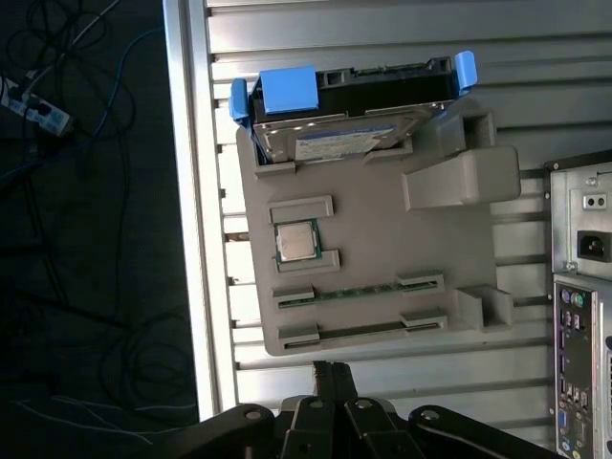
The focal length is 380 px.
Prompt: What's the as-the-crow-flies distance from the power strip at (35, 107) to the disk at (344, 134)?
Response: A string stretched from the power strip at (35, 107) to the disk at (344, 134) would measure 119.5 cm.

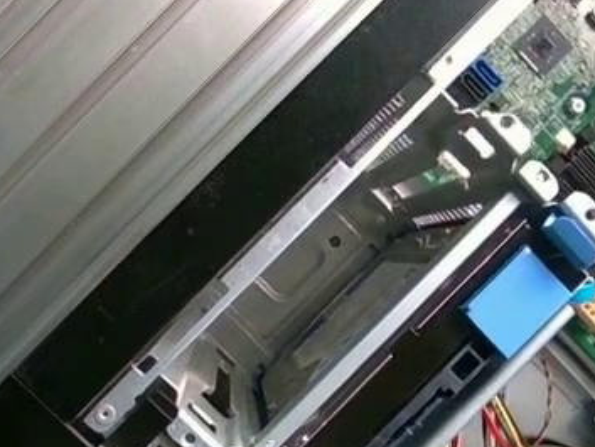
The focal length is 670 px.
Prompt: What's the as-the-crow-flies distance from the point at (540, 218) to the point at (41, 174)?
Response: A string stretched from the point at (540, 218) to the point at (41, 174) would measure 24.8 cm.

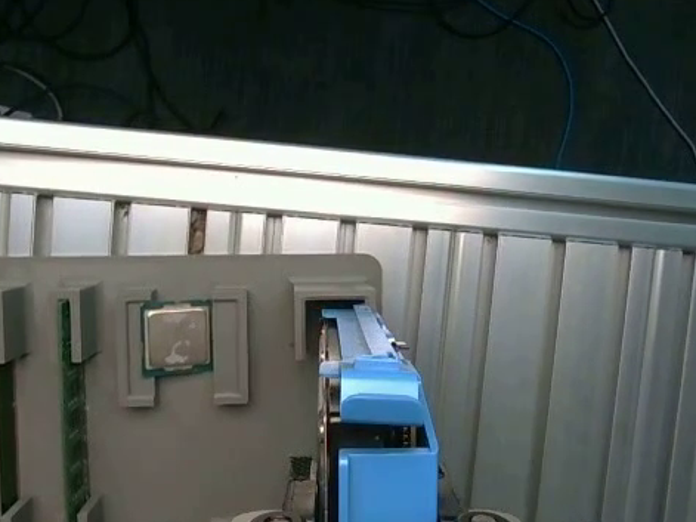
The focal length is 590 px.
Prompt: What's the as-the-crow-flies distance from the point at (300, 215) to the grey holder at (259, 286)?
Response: A string stretched from the point at (300, 215) to the grey holder at (259, 286) would measure 4.4 cm.

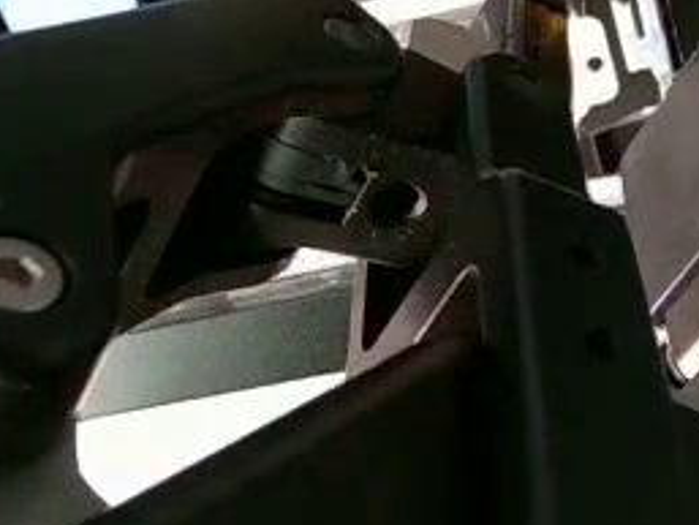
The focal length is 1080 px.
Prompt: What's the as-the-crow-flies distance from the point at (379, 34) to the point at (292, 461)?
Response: A string stretched from the point at (379, 34) to the point at (292, 461) would measure 5.5 cm.

